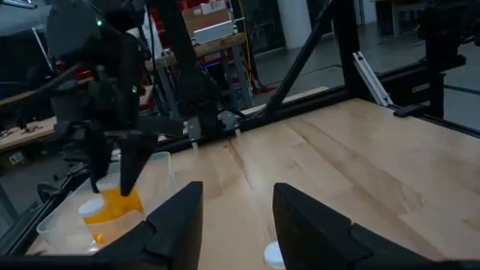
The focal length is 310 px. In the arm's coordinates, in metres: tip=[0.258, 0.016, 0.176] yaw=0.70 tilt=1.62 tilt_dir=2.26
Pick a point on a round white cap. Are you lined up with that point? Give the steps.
Round white cap: at (93, 206)
Going straight down, the gripper lands: below the image
Error right in the image ≈ -0.224 m
Error up in the image ≈ 0.292 m
Image right, in the arm's axes = (cos(yaw), sin(yaw)) = (cos(0.70), sin(0.70)) = (0.765, 0.644)
Image up, in the arm's axes = (-sin(yaw), cos(yaw)) = (-0.644, 0.765)
Move = error right · image right + error up · image up = -0.224 · (0.765, 0.644) + 0.292 · (-0.644, 0.765) = (-0.359, 0.079) m
New position = tip + move = (0.258, 0.016) + (-0.359, 0.079) = (-0.101, 0.095) m
Length of the move = √((-0.359)² + 0.079²) = 0.368 m
Lined up (within 0.02 m)? 0.368 ≥ 0.02, so no
